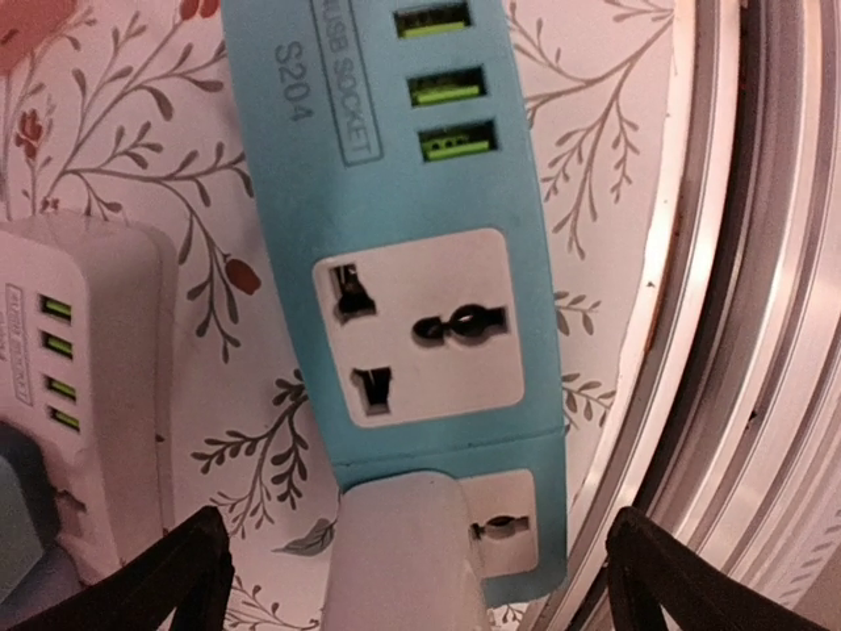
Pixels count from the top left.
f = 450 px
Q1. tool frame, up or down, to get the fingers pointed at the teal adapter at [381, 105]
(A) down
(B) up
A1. B

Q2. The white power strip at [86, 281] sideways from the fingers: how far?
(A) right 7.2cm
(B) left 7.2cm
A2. B

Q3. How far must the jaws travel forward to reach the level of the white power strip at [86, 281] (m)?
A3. 0.012m.

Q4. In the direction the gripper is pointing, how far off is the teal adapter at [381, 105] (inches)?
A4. 0.5in.

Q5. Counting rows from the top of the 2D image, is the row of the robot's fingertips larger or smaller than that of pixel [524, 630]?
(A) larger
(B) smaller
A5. B

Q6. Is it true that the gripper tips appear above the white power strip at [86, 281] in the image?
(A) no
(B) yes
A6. A

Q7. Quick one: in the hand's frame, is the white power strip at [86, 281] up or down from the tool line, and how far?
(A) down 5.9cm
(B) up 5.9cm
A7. B

